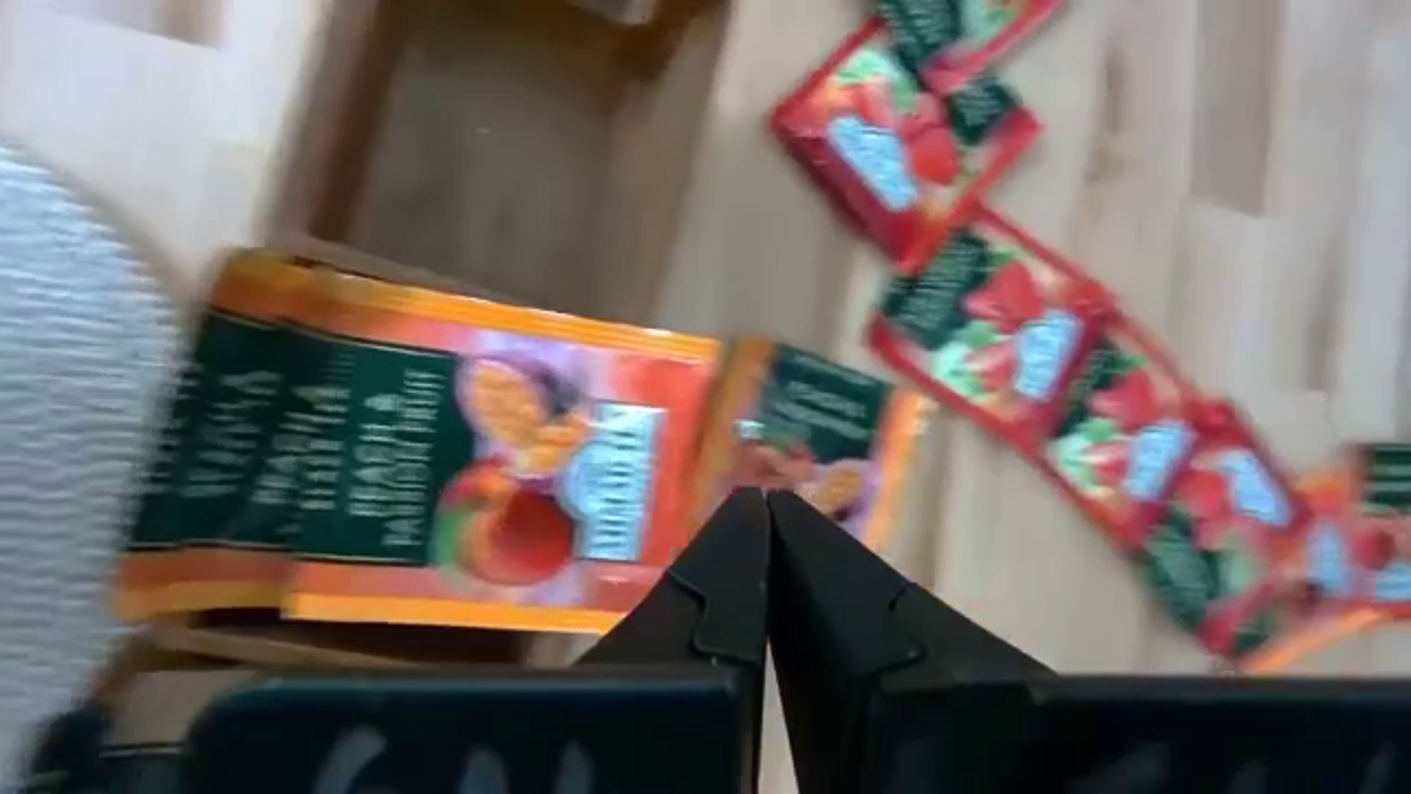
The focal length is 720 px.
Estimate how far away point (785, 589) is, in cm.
8.4
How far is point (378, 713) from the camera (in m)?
0.034
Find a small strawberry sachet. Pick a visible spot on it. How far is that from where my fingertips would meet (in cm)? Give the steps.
Where the fingertips would meet: at (777, 528), depth ≈ 11.0 cm
Small strawberry sachet: at (905, 151), depth ≈ 22.0 cm
Forward = object depth - fingertip depth = 22.0 - 11.0 = 11.0 cm
Right of the fingertips ≈ 5.0 cm
Down from the fingertips ≈ -9.7 cm
Straight-line distance = √(forward² + right² + down²) = √(11.0² + 5.0² + (-9.7)²) = 15.5 cm
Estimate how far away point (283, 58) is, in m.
0.175
